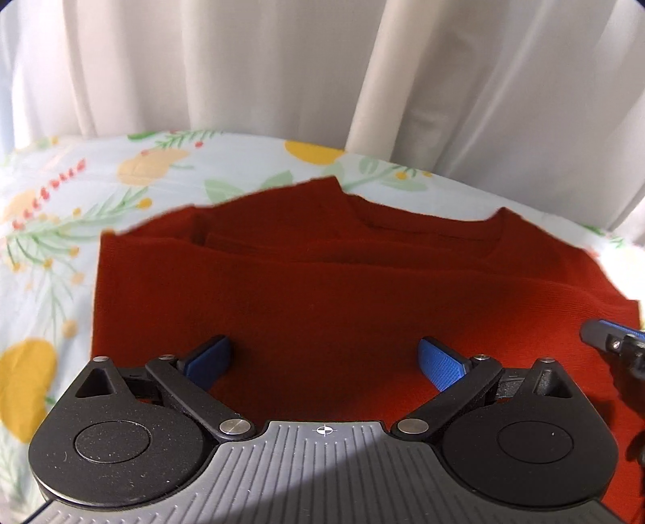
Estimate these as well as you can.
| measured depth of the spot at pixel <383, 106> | 255 millimeters |
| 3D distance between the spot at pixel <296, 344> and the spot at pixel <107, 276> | 133 millimeters |
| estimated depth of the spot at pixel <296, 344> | 150 millimeters |
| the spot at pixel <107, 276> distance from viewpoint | 162 millimeters |
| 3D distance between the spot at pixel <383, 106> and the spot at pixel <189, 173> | 191 millimeters |
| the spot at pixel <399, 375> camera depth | 146 millimeters |
